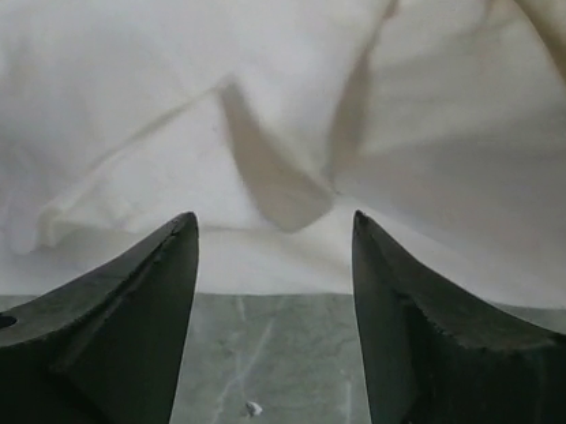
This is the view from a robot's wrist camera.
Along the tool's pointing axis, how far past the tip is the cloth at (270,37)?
Roughly 7 cm
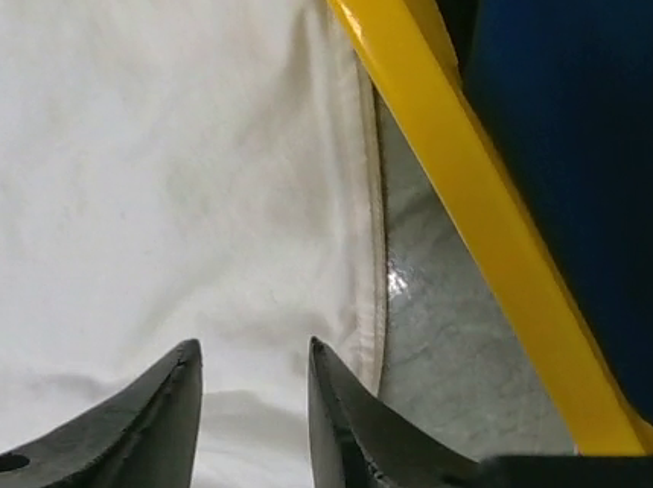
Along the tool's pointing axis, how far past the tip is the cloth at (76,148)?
Roughly 9 cm
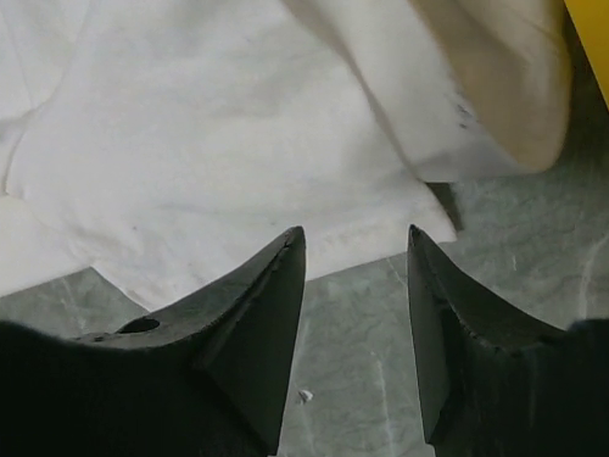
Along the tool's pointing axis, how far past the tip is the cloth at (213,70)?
Roughly 6 cm
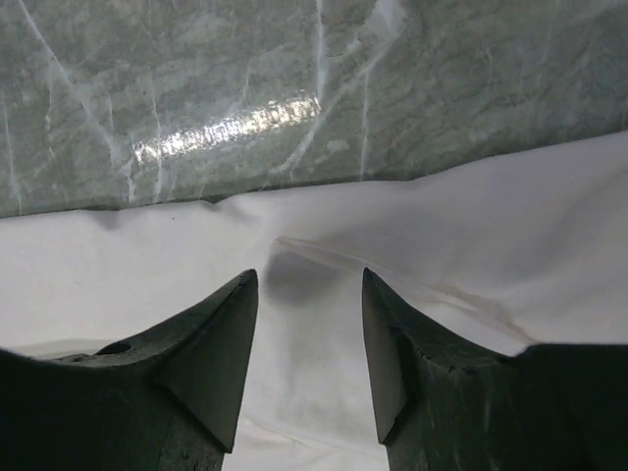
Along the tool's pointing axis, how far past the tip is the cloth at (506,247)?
Roughly 2 cm
